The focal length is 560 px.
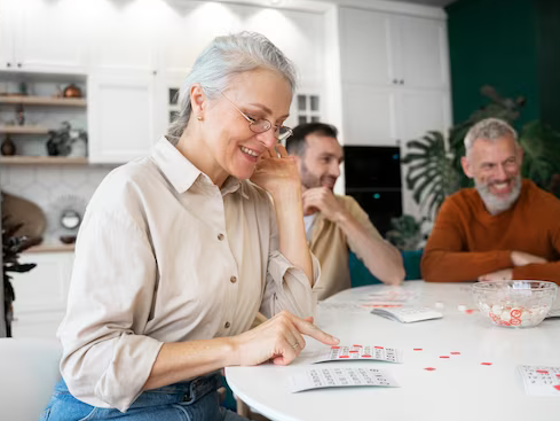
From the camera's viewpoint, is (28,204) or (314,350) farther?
(28,204)

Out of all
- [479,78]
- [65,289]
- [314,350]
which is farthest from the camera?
[479,78]

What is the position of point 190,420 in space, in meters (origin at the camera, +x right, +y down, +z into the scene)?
(-0.17, 0.40, 1.07)

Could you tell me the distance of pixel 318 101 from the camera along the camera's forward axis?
5713mm

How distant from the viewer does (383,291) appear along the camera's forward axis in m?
1.94

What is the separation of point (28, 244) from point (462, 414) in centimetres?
200

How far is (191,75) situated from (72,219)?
4.04 metres

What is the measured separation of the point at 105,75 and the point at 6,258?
10.3ft

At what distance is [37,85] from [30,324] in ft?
6.98

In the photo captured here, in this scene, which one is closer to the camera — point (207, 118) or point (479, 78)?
point (207, 118)

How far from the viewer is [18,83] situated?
4.94 meters

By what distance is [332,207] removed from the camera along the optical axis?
2193 mm

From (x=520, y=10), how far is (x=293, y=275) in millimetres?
4966

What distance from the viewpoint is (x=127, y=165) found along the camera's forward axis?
114 centimetres

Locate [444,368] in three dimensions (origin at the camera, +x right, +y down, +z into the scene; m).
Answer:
(0.29, 0.27, 0.98)

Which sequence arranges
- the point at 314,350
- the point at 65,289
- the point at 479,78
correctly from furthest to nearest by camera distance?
the point at 479,78 → the point at 65,289 → the point at 314,350

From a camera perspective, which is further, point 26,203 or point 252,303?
point 26,203

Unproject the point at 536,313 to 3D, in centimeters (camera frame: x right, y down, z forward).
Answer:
(57, 23, 126)

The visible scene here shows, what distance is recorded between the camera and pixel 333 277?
92.6 inches

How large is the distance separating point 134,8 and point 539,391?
4.94 metres

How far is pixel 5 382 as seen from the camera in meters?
1.09

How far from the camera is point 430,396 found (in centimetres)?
84

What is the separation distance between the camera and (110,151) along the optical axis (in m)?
4.87
